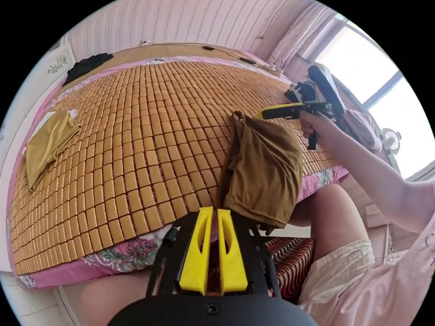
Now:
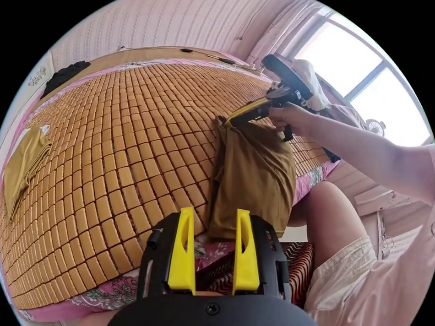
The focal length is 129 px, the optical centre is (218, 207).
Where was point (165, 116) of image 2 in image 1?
[187, 111]
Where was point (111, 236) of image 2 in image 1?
[135, 204]
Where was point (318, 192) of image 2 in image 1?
[325, 193]
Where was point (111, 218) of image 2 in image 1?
[137, 189]
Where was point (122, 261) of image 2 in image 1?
[141, 225]
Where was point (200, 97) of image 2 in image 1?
[220, 96]
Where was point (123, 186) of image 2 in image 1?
[149, 165]
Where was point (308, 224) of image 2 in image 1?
[312, 222]
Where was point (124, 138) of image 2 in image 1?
[152, 127]
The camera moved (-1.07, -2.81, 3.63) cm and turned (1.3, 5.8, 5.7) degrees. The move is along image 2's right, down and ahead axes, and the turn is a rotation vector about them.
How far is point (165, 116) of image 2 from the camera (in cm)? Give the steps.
Match in image 1: (187, 111)
Lens distortion: too large to triangulate
Depth by eye ≈ 24.4 cm
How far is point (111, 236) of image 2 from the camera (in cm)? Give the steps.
Match in image 1: (135, 204)
Lens distortion: too large to triangulate
Depth by eye ≈ 14.5 cm
